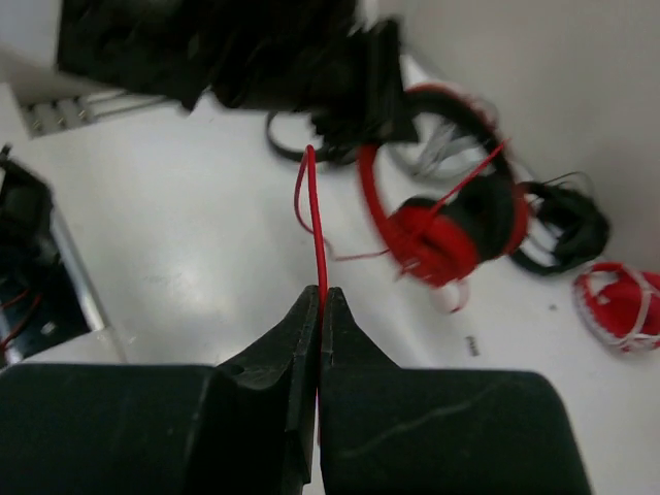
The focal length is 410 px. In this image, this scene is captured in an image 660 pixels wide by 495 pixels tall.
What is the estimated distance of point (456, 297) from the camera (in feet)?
1.93

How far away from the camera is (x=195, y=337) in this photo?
18.47 inches

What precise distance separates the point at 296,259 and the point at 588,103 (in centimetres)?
53.6

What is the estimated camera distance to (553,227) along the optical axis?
0.71 metres

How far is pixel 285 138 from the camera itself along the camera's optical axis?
0.65m

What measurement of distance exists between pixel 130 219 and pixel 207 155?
0.485ft

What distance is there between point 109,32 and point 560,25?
0.69m

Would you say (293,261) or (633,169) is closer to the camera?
(293,261)

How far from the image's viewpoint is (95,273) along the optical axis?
47.5 centimetres

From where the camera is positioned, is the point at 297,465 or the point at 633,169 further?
the point at 633,169

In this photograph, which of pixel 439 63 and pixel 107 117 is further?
pixel 439 63

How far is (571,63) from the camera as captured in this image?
65.0cm

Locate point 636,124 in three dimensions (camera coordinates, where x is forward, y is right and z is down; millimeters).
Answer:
(605, 451, -182)

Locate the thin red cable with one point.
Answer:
[315,217]

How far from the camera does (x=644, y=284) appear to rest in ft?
1.95

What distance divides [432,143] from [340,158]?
157mm

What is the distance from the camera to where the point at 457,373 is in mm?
33

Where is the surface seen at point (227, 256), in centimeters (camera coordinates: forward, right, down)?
(52.9, -14.6, 1.5)
